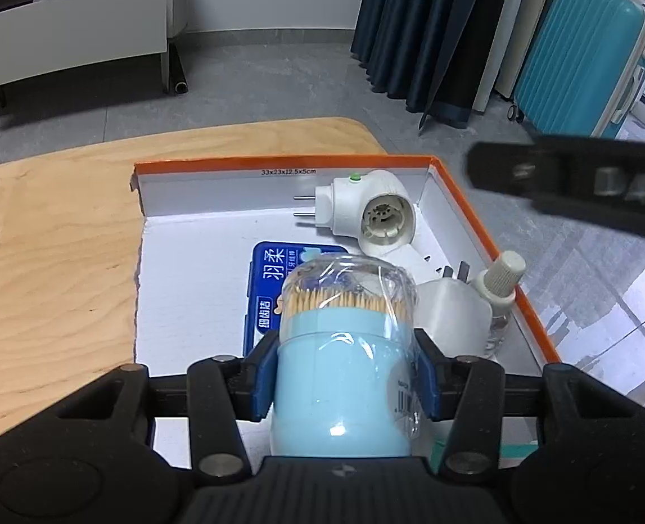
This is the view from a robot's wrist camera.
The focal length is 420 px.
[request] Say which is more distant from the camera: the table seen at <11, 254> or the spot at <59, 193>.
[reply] The spot at <59, 193>
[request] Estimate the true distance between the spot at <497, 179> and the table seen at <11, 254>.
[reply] 32.4 cm
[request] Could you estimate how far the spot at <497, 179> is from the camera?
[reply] 14.3 cm
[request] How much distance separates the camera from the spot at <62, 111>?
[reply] 107.0 cm
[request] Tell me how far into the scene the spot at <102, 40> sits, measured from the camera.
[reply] 87.8 cm
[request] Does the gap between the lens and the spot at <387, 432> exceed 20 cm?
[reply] No
